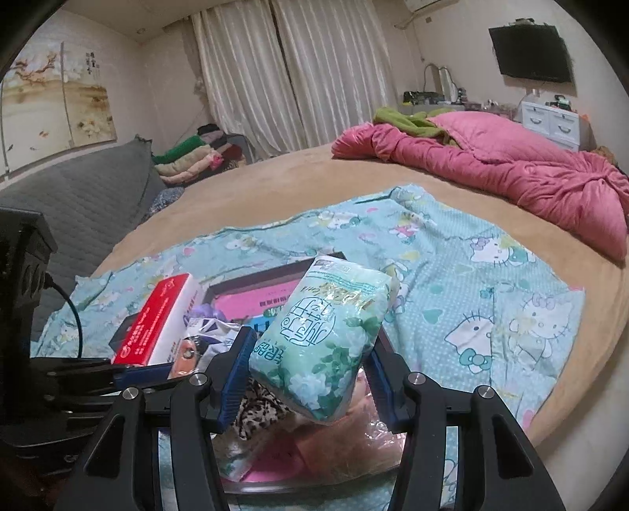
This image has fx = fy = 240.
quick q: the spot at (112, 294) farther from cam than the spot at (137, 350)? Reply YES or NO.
YES
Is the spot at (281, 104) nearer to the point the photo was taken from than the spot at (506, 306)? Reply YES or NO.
NO
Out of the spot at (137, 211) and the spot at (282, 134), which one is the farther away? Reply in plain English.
I'd go with the spot at (282, 134).
